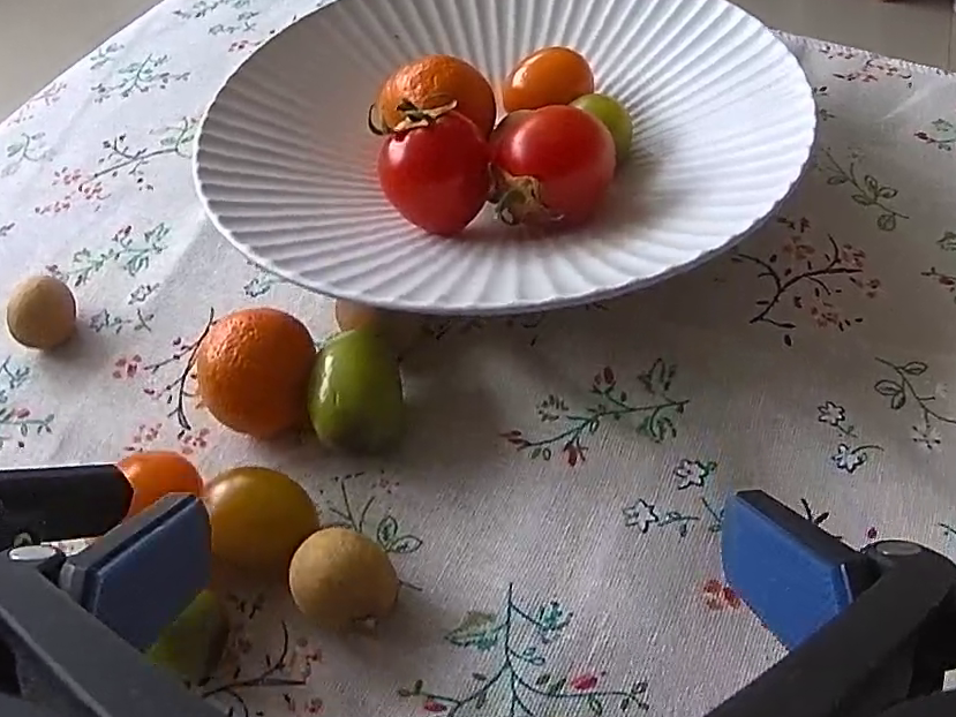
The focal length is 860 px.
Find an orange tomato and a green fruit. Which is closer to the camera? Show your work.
Orange tomato: pixel (546, 78), depth ~ 29.7 cm
Green fruit: pixel (354, 391), depth ~ 22.3 cm
Comparison: 22.3 < 29.7
Closer to the camera: green fruit
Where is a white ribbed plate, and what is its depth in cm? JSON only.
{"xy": [719, 99], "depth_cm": 28.7}
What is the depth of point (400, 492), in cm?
22.5
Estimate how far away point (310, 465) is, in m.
0.234
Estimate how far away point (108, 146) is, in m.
0.365
